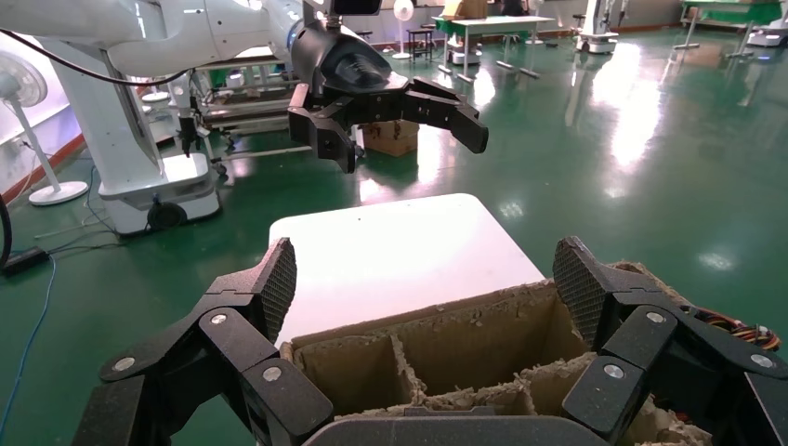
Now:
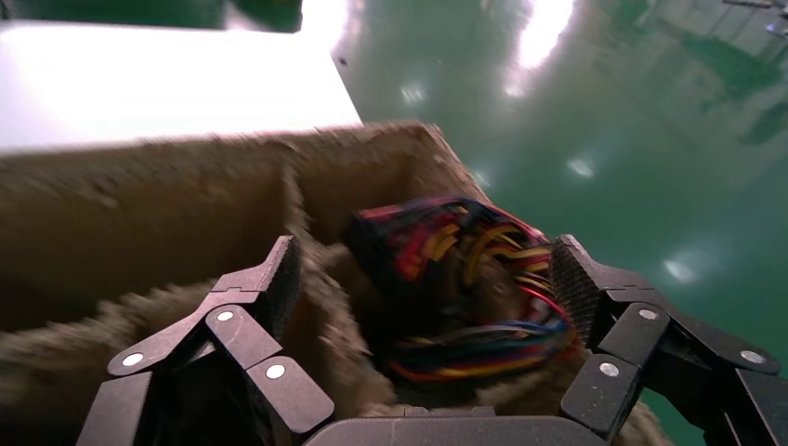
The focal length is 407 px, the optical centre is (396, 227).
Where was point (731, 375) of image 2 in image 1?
on the gripper
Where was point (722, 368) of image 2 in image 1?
on the gripper
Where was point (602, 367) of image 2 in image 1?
on the gripper
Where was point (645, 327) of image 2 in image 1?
on the gripper
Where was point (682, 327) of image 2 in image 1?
on the gripper
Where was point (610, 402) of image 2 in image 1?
on the gripper
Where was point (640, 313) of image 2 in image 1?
on the gripper
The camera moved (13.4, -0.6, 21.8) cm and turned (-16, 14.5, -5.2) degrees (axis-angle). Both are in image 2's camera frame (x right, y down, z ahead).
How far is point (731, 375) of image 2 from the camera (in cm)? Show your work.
Match in image 1: it moves with the camera, so can't triangulate
Estimated depth ≈ 8.6 cm
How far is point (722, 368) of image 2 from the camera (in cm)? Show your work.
Match in image 1: it moves with the camera, so can't triangulate
Estimated depth ≈ 8.8 cm
